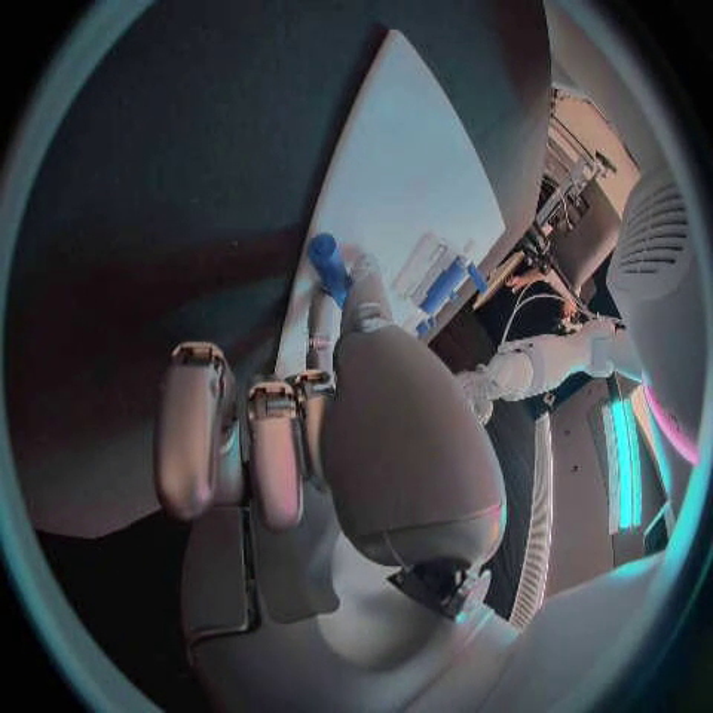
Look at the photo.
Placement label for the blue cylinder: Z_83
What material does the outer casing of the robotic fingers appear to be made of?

The outer casing of the fingers appears to be made of smooth, hard plastic or metal.

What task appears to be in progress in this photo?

Picking up a blue cylindrical object

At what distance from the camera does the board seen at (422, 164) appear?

9.2 cm.

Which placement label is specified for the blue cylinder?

The specified placement label for the blue cylinder is Z_83.

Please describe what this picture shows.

A wrist-level fisheye view shows a robotic hand reaching towards blue objects on a pale board that lies on a dark surface, with another robotic arm and assorted equipment in the background.

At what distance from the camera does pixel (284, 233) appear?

8.6 cm.

